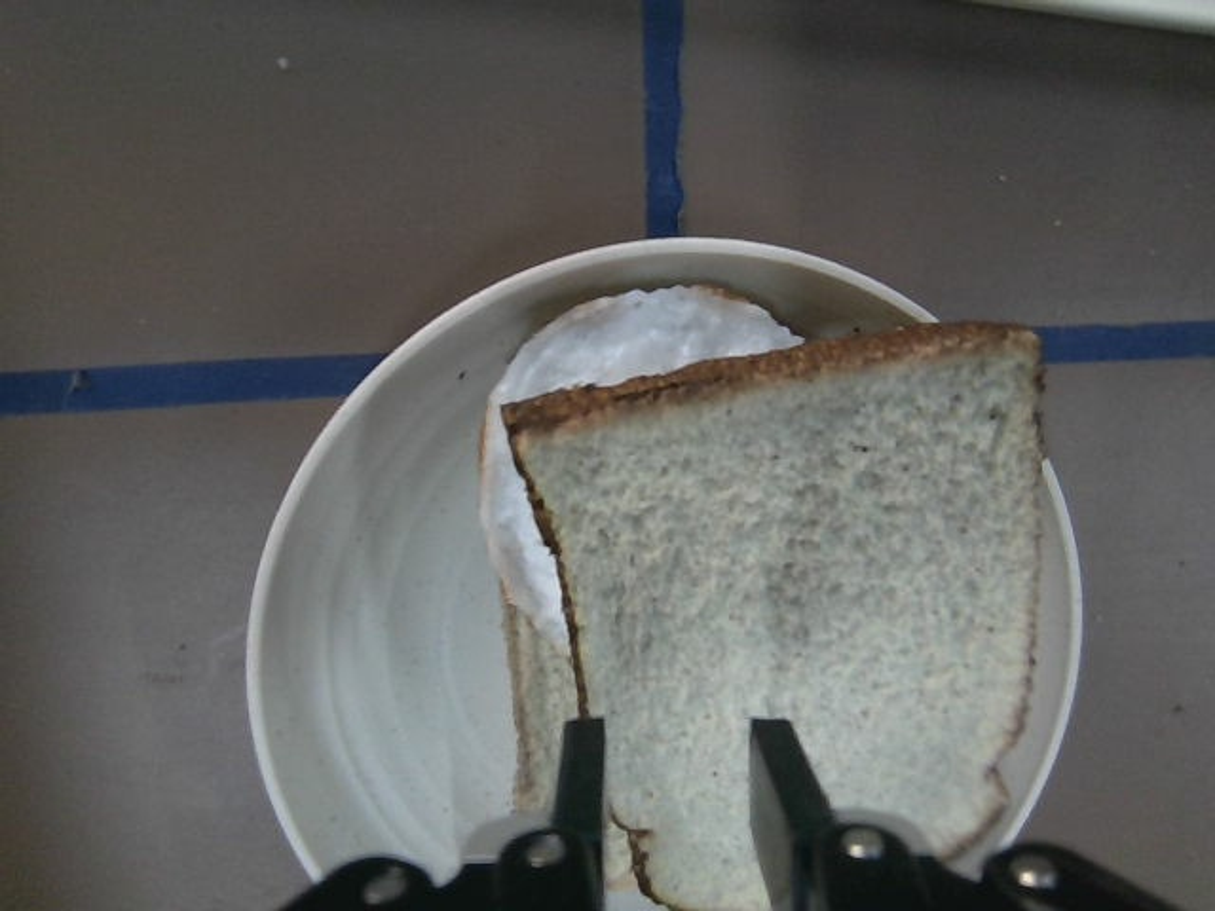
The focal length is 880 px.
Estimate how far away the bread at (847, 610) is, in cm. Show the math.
Physical size ≈ 10.3 cm
Endpoints: (572, 668), (1038, 570)
Apparent size = √((1038 − 572)² + (668 − 570)²) = 476 px
Depth = focal length × physical size / apparent size = 880 × 10.3 / 476 = 19.0 cm
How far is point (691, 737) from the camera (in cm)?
19.5
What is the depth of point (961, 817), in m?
0.212
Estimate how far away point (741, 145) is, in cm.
21.4
